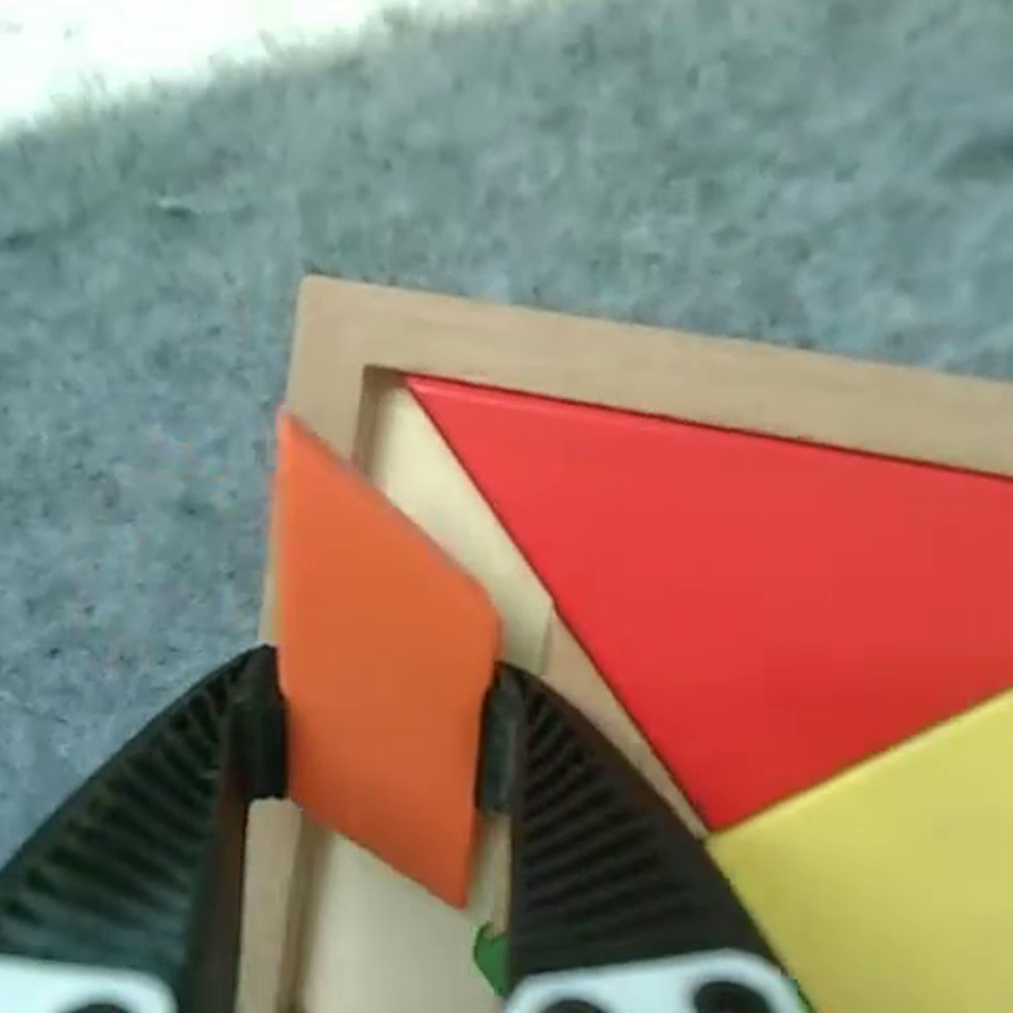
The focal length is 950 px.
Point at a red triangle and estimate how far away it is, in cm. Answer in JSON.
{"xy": [788, 606], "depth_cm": 11.1}
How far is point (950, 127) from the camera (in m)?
0.105
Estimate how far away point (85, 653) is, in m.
0.146
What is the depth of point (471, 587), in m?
0.110
